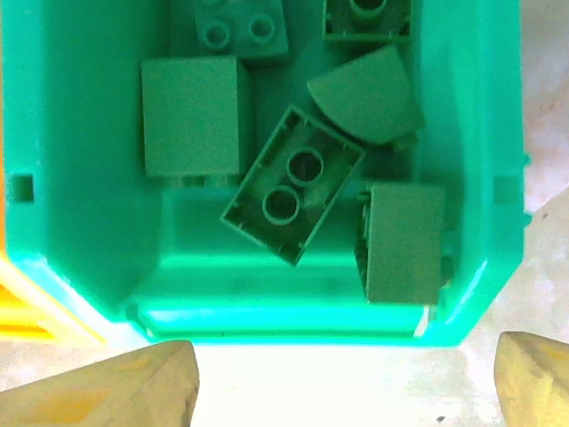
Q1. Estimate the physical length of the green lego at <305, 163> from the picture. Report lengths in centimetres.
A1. 4.7 cm

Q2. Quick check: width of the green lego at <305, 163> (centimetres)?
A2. 3.0 cm

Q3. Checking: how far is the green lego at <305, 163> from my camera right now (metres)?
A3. 0.155 m

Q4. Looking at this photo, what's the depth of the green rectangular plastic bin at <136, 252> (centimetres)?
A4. 14.6 cm

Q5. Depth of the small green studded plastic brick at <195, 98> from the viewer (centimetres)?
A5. 14.4 cm

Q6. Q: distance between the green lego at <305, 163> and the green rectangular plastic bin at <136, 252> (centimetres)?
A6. 6.4 cm

